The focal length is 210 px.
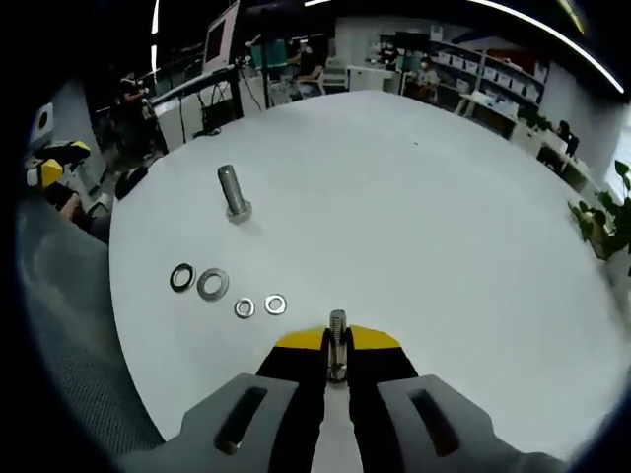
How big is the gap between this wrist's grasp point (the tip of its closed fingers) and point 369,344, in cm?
4.7

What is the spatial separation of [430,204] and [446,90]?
5284 mm

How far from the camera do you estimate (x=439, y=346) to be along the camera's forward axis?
14.0 centimetres

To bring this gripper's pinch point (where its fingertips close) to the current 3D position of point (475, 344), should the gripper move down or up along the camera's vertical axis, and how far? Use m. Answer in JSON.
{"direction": "down", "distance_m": 0.043}

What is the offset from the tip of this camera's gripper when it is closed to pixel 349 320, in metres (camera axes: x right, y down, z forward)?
(0.005, 0.014, 0.031)

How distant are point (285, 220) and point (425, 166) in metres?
0.26

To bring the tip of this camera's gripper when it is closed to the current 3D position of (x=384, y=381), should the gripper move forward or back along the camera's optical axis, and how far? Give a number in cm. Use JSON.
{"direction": "back", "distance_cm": 7.0}

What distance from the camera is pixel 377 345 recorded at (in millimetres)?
81

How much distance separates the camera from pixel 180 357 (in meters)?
0.12

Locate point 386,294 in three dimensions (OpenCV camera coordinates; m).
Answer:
(0.051, 0.052, 0.175)

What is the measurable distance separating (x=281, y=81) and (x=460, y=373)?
2.51m

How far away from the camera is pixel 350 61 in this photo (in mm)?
3384

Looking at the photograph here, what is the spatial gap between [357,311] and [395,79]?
4.17 m

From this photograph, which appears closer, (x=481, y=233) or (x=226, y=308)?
(x=226, y=308)

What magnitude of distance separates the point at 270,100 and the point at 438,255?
220.5cm

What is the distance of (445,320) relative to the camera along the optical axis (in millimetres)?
155

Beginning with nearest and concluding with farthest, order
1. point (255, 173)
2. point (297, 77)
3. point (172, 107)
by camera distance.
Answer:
point (255, 173)
point (172, 107)
point (297, 77)

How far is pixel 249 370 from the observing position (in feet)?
0.42

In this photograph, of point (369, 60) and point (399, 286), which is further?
point (369, 60)

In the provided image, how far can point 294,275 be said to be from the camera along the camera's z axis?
0.614ft

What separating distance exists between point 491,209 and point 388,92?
3911mm

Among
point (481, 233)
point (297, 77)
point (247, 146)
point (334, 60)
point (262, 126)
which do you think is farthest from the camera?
point (334, 60)

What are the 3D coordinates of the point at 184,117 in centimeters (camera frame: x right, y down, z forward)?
(-139.5, -113.4, 141.5)

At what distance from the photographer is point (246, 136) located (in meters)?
0.42

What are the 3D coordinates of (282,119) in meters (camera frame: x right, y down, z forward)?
(-0.126, -0.309, 0.489)

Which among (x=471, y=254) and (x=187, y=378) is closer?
(x=187, y=378)

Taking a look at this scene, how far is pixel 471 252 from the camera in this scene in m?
0.20
